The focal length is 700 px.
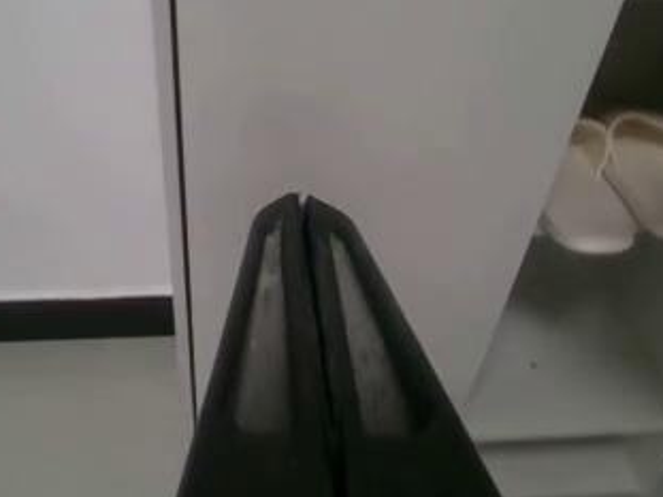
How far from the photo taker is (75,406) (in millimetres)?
808

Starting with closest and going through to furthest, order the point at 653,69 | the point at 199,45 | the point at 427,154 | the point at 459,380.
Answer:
the point at 199,45, the point at 427,154, the point at 459,380, the point at 653,69

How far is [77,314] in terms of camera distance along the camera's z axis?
843mm

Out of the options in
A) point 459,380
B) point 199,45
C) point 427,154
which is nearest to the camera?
point 199,45

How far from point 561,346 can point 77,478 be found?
54.2cm

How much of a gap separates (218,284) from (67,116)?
1.041ft

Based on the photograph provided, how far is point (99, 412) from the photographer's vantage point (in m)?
0.805

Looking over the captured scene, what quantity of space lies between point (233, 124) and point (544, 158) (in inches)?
7.76

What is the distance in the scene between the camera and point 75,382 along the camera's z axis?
2.717ft

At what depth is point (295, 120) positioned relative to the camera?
1.296 ft

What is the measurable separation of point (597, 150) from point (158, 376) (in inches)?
21.55

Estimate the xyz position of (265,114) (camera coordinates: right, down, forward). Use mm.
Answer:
(-37, -74, 387)

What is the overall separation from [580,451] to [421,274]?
0.434 meters

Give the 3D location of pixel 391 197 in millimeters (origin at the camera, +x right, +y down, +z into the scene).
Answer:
(36, -32, 450)

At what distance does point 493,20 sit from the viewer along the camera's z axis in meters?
0.381

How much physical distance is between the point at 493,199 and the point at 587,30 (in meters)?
0.116

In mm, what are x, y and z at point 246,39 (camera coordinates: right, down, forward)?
(-44, -106, 355)

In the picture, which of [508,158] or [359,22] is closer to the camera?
[359,22]

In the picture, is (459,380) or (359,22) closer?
(359,22)

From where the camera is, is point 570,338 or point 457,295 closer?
point 457,295

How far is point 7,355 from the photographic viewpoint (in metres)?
0.843

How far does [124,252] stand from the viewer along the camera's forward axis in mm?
801

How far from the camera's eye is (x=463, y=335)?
564 millimetres
